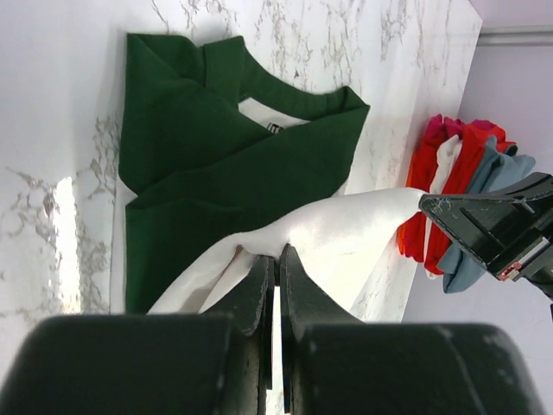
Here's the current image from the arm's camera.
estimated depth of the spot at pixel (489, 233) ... 0.301 metres.
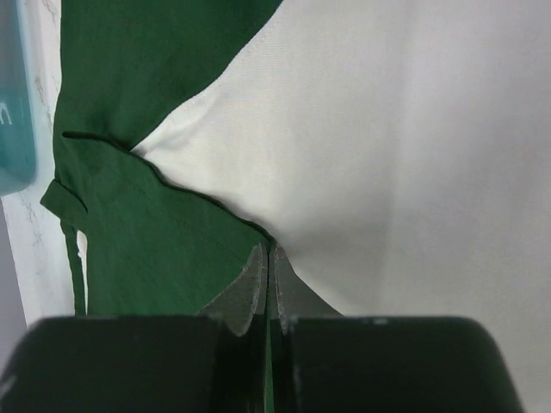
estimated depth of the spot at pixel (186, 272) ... 0.197 metres.
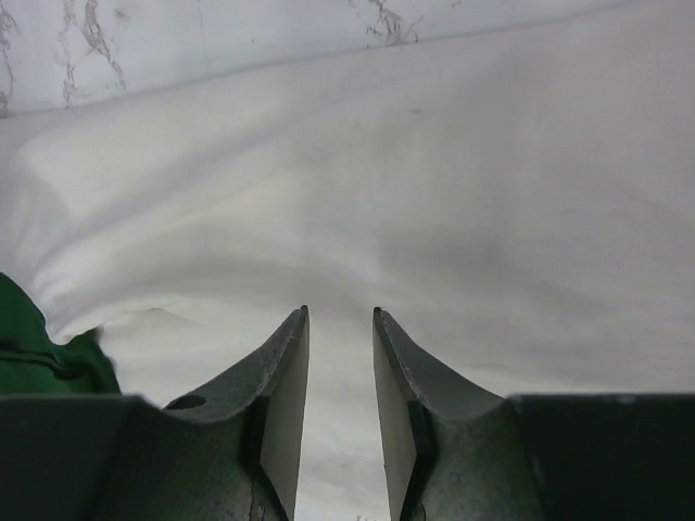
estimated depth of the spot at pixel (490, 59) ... 0.162 metres.
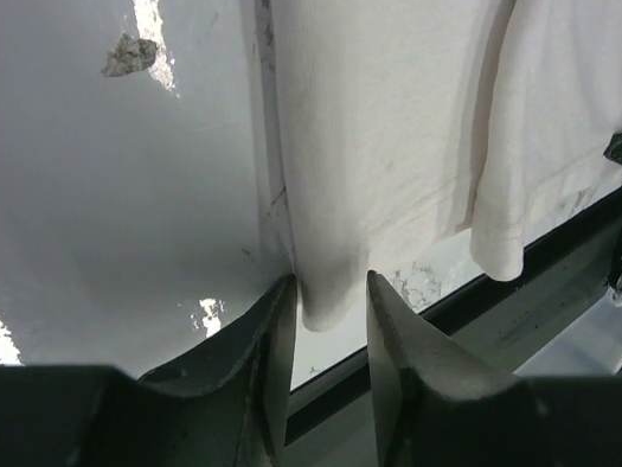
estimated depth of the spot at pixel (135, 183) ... 0.104 metres.
